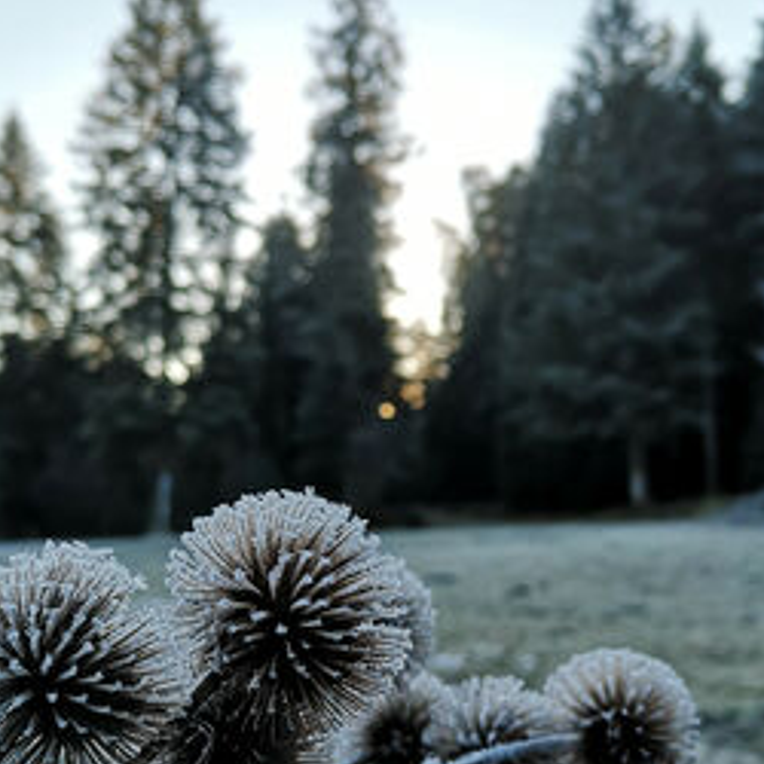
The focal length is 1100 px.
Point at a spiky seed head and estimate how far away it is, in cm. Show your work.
Pixel: (291, 606)
Edges: (197, 521), (380, 692)
Span in pixels = √((380 - 197)² + (692 - 521)²) = 250 px
Actual span ≈ 3.7 cm
Distance = focal length · actual span / span in pixels = 1100 · 3.7 / 250 = 16.3 cm
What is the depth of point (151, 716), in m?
0.157
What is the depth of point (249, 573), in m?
0.162
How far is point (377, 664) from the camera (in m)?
0.161
